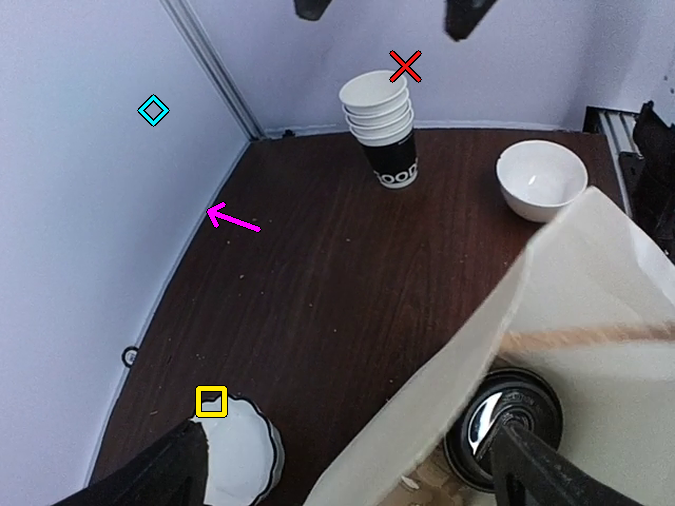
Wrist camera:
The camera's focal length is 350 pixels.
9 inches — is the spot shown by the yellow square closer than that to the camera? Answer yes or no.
no

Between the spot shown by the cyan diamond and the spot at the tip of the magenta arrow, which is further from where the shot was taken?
spot at the tip of the magenta arrow

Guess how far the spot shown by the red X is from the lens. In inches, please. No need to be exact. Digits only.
22

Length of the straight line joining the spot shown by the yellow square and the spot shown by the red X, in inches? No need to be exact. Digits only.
23

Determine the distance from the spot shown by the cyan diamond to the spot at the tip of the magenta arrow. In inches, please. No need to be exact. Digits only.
9

